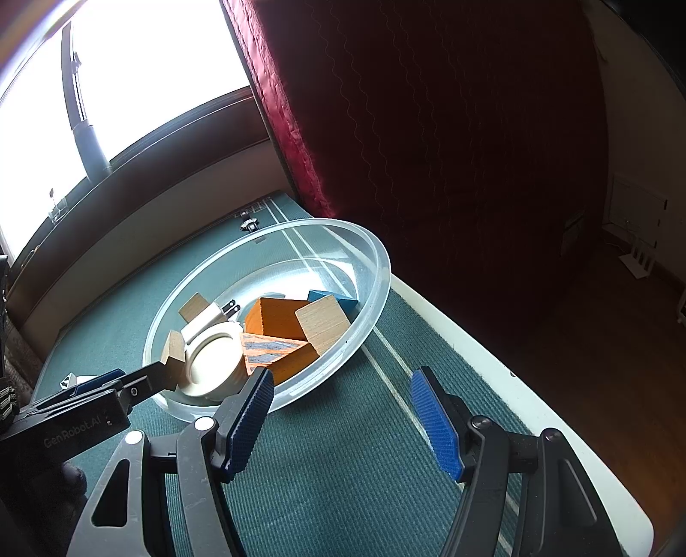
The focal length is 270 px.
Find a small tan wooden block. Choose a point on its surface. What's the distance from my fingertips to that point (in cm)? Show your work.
Where the fingertips would meet: at (347, 374), depth ≈ 12.9 cm
Small tan wooden block: at (322, 320), depth ≈ 17.8 cm
Ahead = object depth - fingertip depth = 17.8 - 12.9 = 4.9 cm
Right of the fingertips ≈ -1.7 cm
Down from the fingertips ≈ -2.4 cm
Distance = √(ahead² + right² + down²) = √(4.9² + (-1.7)² + (-2.4)²) = 5.7 cm
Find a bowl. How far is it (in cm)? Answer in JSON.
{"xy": [294, 258], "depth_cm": 29.5}
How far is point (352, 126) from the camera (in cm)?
29.5
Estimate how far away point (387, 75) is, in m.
0.26
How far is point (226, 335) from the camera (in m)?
0.19
